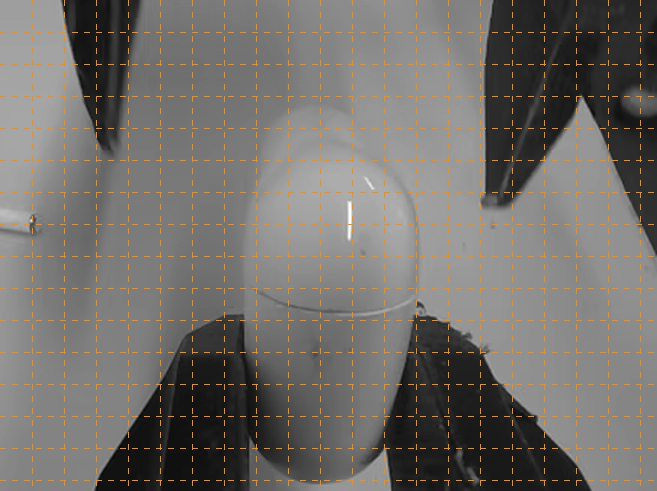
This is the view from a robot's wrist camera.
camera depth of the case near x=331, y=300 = 7 cm
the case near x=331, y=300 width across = 2 cm
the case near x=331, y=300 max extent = 5 cm
